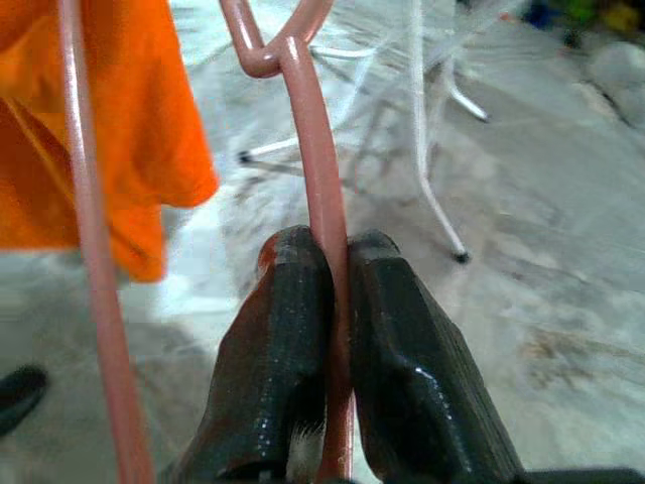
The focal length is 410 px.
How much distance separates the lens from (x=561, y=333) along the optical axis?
3.042 ft

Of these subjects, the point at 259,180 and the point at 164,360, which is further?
the point at 259,180

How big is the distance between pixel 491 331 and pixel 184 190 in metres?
0.751

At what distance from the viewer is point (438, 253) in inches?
37.59

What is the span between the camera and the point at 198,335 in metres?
0.767

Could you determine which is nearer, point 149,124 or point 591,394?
point 149,124

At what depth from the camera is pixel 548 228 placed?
3.505ft

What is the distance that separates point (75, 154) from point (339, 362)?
12.3 cm

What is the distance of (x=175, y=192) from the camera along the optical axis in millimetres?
382

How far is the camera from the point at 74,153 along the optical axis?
0.469ft

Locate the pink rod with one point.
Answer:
[319, 191]

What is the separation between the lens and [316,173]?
8.8 cm

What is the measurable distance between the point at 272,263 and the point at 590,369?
1.059m

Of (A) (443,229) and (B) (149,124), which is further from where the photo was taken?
(A) (443,229)

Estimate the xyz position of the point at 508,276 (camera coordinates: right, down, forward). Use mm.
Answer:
(439, 91, 966)

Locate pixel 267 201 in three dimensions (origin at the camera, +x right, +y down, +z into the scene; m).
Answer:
(-0.123, -0.083, 0.933)

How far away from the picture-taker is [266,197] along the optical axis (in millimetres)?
938

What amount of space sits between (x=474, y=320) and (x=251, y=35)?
896mm
